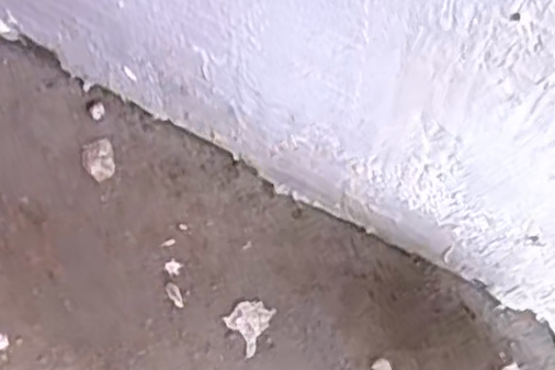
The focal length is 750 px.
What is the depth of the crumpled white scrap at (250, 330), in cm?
60.3
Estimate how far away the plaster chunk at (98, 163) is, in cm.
66.0
